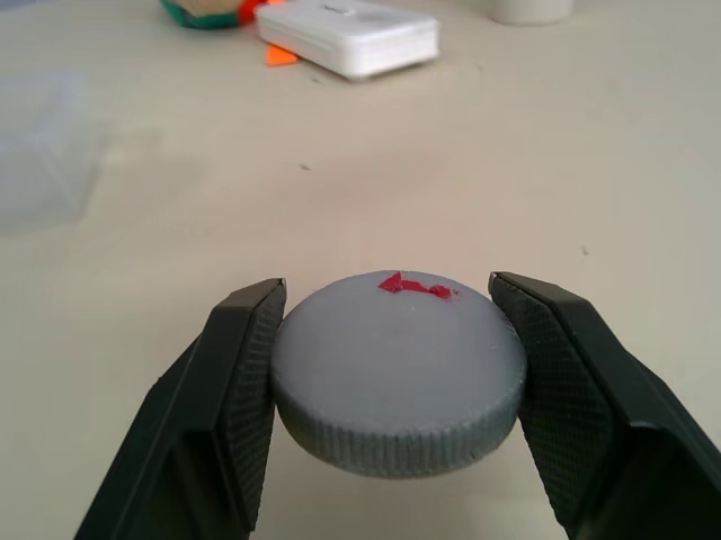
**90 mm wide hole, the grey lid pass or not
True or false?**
true

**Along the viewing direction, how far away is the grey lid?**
approximately 74 mm

